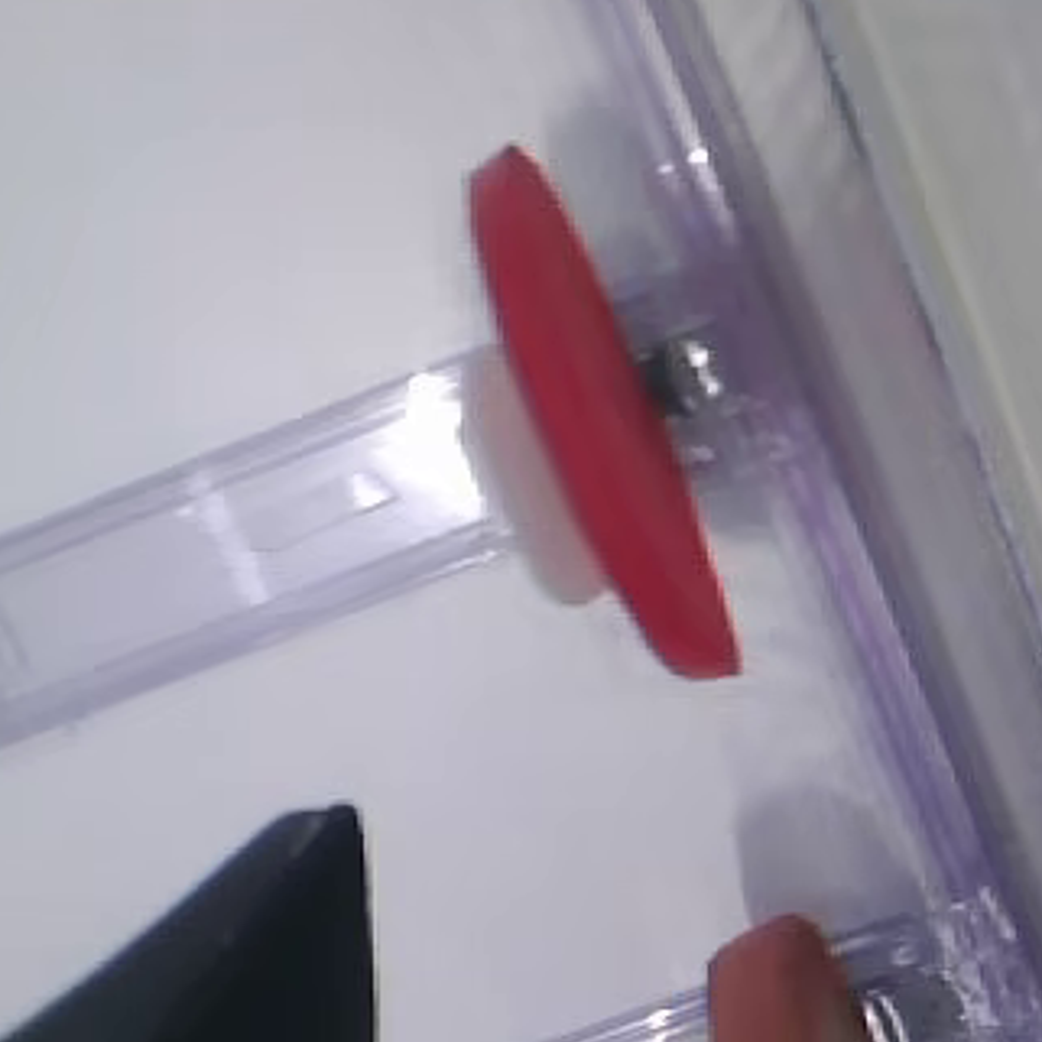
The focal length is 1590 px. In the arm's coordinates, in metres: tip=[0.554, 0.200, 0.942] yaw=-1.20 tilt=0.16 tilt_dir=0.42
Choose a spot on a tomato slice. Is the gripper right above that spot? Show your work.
Tomato slice: at (605, 446)
Spot straight below the gripper: (727, 565)
Error right in the picture: about -0.014 m
Error up in the picture: about 0.019 m
Picture right, in the arm's axes = (cos(yaw), sin(yaw)) = (cos(-1.20), sin(-1.20)) = (0.362, -0.932)
Picture up, in the arm's axes = (-sin(yaw), cos(yaw)) = (0.932, 0.362)
Move = error right * picture right + error up * picture up = -0.014 * (0.362, -0.932) + 0.019 * (0.932, 0.362) = (0.013, 0.020) m
Target = tip + move = (0.554, 0.200) + (0.013, 0.020) = (0.567, 0.220) m
Length of the move = sqrt(0.013^2 + 0.020^2) = 0.024 m
Lined up (within 0.02 m)? 0.024 >= 0.02, so no
